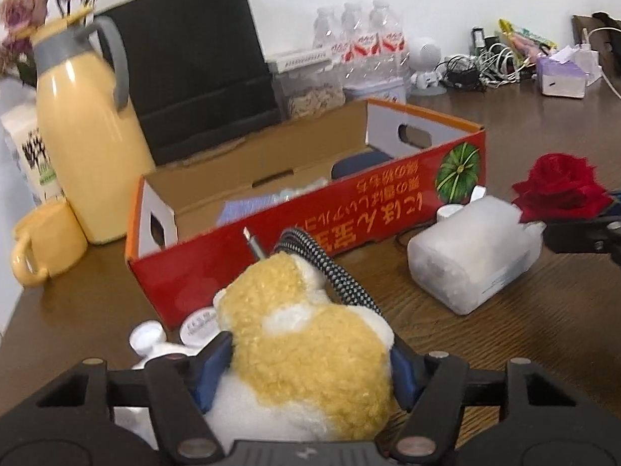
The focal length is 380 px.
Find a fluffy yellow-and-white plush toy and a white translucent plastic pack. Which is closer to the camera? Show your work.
Fluffy yellow-and-white plush toy: at (308, 374), depth ≈ 10.9 cm
White translucent plastic pack: at (465, 258), depth ≈ 22.1 cm
Depths: 10.9 < 22.1
Closer: fluffy yellow-and-white plush toy
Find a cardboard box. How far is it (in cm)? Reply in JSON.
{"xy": [180, 258], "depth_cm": 25.6}
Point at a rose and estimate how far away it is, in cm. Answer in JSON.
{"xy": [560, 188], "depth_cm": 16.6}
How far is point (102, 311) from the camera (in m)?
0.332
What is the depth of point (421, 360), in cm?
10.7
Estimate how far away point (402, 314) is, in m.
0.246
